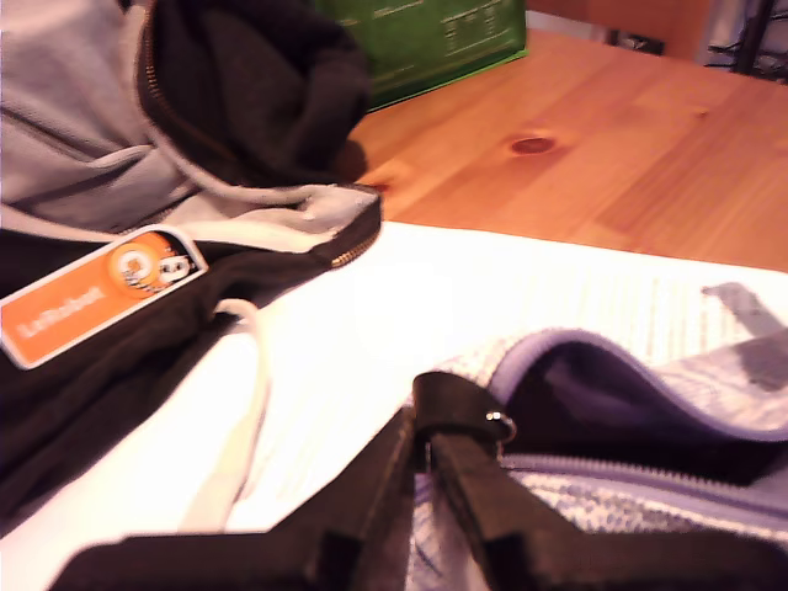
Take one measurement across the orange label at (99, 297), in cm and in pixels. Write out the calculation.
Actual span ~ 3.7 cm
Endpoints: (79, 259), (114, 324)
Span in pixels = sqrt((114 - 79)**2 + (324 - 259)**2) = 74 px
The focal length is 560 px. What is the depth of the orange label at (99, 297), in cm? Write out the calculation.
Depth = focal length * actual span / span in pixels = 560 * 3.7 / 74 = 28.0 cm
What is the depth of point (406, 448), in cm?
10.9
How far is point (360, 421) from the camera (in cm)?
23.5
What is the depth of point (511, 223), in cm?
31.5
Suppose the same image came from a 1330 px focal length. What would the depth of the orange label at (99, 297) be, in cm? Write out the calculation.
Depth = focal length * actual span / span in pixels = 1330 * 3.7 / 74 = 66.5 cm
